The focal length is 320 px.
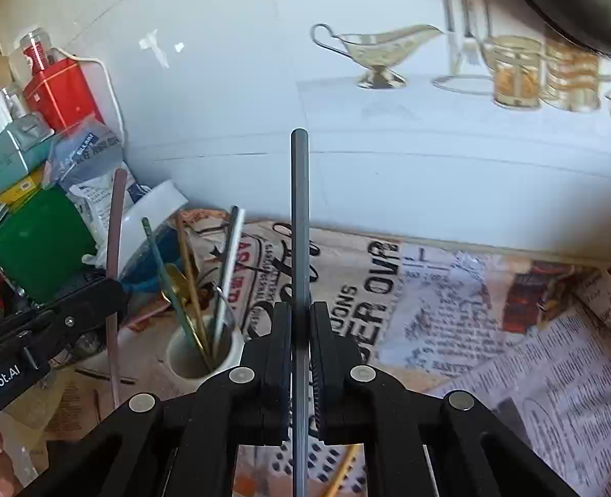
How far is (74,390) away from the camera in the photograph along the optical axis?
383 mm

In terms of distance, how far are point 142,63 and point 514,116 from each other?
1.617 ft

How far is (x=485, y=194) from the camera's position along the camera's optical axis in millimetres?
327

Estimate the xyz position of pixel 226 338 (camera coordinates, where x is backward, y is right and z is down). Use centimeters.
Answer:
(-32.3, -8.4, 9.7)

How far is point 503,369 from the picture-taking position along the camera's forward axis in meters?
0.29

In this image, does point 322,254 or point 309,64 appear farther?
point 322,254

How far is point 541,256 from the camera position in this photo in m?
0.33

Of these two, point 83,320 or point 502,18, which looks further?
point 502,18

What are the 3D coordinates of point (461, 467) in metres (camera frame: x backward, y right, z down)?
(-0.050, 0.034, 0.047)

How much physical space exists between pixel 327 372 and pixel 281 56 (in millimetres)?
335

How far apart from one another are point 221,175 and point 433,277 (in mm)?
353

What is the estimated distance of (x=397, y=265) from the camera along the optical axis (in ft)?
1.46

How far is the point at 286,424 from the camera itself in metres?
0.07

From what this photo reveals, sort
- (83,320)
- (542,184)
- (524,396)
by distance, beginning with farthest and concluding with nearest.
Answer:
(542,184) → (524,396) → (83,320)

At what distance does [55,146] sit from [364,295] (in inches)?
21.22

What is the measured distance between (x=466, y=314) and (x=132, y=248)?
1.500ft

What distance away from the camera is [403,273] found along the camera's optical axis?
1.418ft

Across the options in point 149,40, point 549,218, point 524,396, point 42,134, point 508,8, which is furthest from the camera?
point 42,134

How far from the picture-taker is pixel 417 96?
28.4 centimetres

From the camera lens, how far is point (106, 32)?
342 mm

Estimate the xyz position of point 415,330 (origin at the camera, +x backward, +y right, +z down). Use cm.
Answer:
(-36.6, 13.6, 10.1)

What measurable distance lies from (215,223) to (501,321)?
1.503 ft

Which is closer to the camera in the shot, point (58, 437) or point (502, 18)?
point (502, 18)
